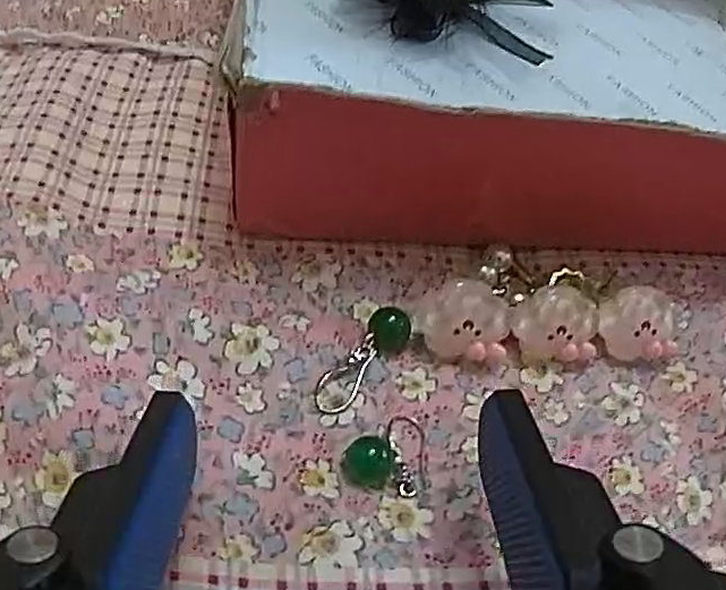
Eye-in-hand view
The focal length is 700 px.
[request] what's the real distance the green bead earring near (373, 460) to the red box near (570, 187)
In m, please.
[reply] 0.077m.
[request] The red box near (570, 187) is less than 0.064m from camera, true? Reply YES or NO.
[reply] NO.
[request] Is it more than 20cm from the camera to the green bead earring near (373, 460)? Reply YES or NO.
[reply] NO.
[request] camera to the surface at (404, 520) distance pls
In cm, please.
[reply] 13.1cm.
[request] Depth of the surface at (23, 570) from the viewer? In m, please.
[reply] 0.070m.
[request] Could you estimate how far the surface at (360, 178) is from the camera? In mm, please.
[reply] 153mm.
